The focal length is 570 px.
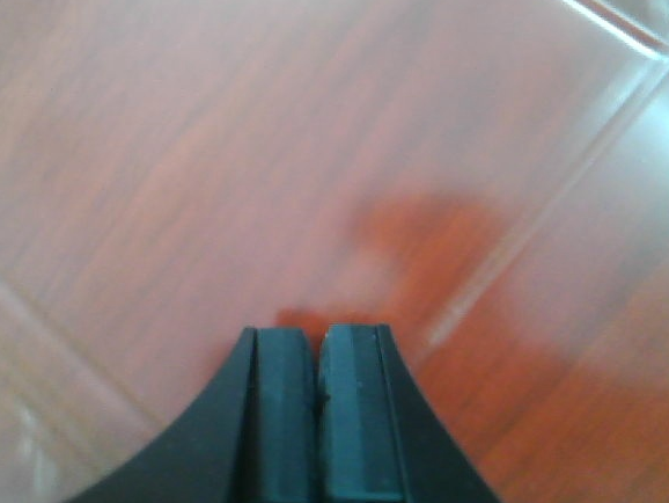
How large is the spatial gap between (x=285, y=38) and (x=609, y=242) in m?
0.082

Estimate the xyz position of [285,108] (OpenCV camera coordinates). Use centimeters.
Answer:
(-1.1, -3.2, 12.8)

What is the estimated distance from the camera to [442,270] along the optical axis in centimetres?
12.6

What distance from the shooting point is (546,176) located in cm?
12.3

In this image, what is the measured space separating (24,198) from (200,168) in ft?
0.149

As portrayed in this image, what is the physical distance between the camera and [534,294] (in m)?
0.124

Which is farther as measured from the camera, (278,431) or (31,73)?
(31,73)

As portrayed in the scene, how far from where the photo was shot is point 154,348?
13.5 centimetres

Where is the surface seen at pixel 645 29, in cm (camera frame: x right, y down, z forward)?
(6.4, -4.6, 11.9)

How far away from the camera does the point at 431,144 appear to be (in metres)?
0.124

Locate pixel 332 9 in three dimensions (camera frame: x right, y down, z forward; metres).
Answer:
(0.000, -0.054, 0.126)

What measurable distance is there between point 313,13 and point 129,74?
4.6 centimetres

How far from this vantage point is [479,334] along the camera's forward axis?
12.5 centimetres

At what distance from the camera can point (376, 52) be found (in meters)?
0.125

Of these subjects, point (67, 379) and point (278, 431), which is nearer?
point (278, 431)

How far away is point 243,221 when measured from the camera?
0.131m

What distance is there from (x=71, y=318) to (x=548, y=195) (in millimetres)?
113

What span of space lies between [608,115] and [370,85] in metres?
0.050

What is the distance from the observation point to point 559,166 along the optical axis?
0.122 meters

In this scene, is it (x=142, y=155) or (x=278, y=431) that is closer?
(x=278, y=431)
